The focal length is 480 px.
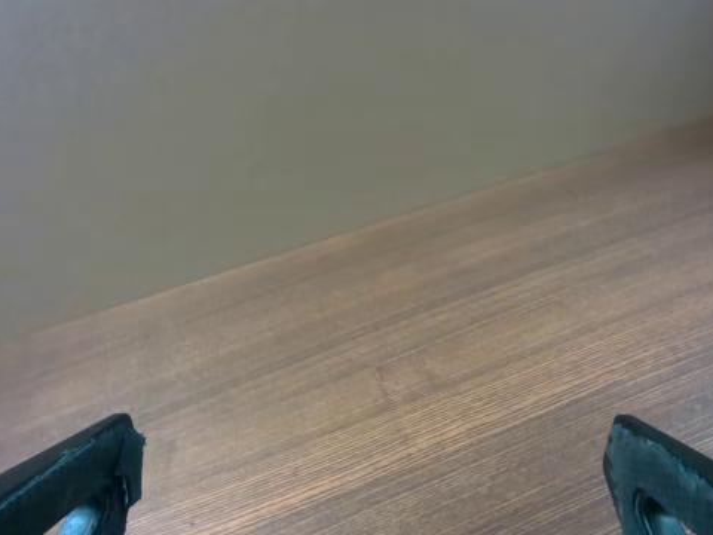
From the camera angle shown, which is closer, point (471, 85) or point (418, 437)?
point (418, 437)

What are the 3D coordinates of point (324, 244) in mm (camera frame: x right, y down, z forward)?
(-40, -29, 619)

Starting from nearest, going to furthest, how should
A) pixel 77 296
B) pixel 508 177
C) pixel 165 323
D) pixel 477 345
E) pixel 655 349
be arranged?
pixel 655 349
pixel 477 345
pixel 165 323
pixel 77 296
pixel 508 177

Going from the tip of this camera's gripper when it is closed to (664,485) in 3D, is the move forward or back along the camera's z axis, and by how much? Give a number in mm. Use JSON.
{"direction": "back", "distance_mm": 21}

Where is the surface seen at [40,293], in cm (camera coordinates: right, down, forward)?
(-36.9, 3.0, 57.5)

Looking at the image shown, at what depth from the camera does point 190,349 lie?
0.473m

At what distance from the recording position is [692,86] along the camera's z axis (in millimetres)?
681

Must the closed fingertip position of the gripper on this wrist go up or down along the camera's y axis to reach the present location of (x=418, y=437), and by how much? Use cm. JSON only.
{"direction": "down", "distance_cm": 7.8}

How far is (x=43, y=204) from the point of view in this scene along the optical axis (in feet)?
1.755

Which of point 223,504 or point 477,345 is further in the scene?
point 477,345

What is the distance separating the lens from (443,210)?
2.050 ft

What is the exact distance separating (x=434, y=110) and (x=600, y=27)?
0.810 feet

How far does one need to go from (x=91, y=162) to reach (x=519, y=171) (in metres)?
0.532

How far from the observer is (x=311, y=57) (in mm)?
537

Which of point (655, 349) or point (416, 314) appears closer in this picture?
point (655, 349)

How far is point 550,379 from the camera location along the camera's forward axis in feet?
1.087

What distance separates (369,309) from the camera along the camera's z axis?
0.463m

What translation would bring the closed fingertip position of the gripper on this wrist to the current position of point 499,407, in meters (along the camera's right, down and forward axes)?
(0.094, 0.061, 0.226)

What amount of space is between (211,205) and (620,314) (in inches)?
17.65

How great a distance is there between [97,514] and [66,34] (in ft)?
1.736

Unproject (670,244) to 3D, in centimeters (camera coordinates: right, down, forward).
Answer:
(29.7, -2.2, 44.0)

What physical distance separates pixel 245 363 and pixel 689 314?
0.365 m

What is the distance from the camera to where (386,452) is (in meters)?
0.312

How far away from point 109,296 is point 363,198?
0.335 m

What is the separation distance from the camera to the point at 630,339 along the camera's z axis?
1.134 feet

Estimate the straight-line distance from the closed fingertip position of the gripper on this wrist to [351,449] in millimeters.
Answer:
241

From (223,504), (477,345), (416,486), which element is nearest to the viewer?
(416,486)
